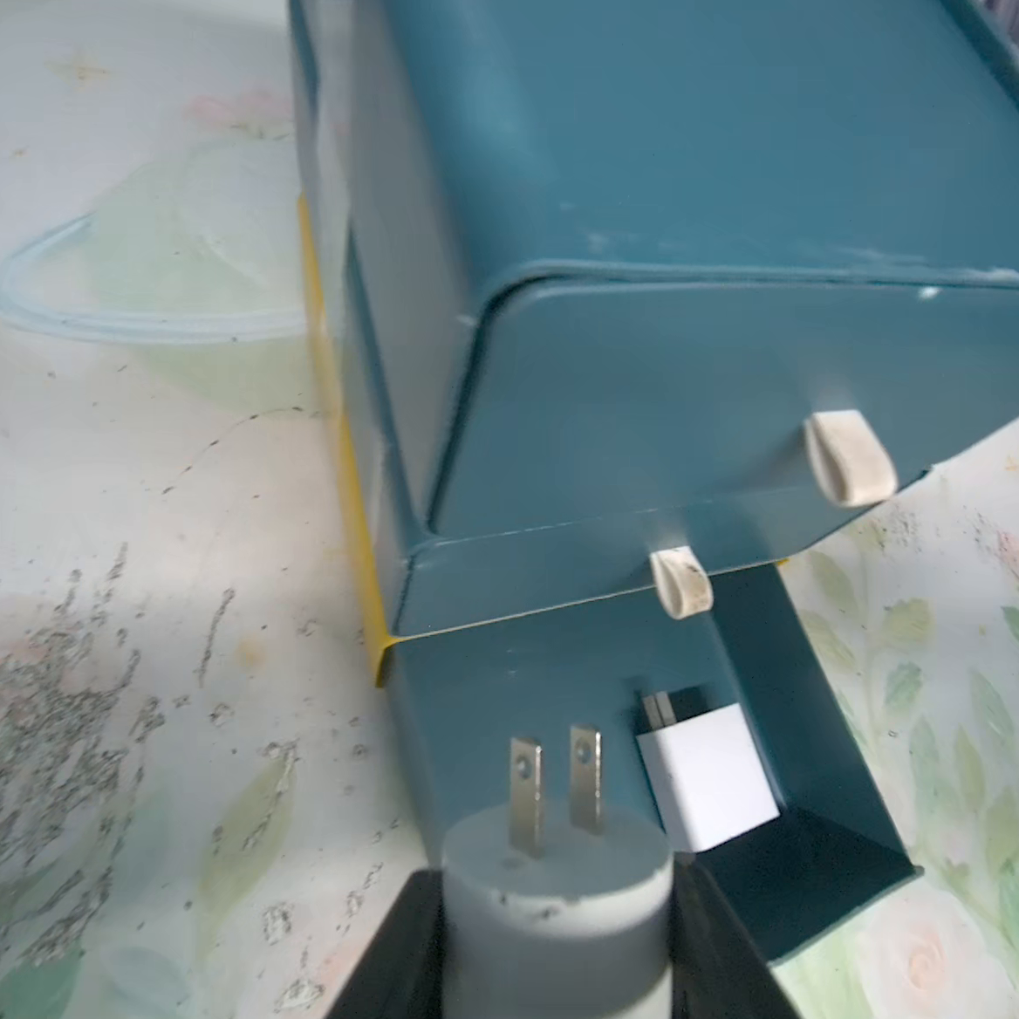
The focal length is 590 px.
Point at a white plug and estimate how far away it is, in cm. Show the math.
Location: (706, 780)
Opposite edges: (649, 783), (755, 745)
Size in pixels = sqrt((755 - 649)^2 + (783 - 745)^2) = 113 px
True size ≈ 5.2 cm
Distance from the camera = focal length * true size / size in pixels = 590 * 5.2 / 113 = 27.2 cm
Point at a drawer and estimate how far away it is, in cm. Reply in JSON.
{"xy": [734, 164], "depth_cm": 9.9}
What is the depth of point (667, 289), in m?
0.085
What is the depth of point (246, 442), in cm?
28.8
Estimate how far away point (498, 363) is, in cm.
8.8
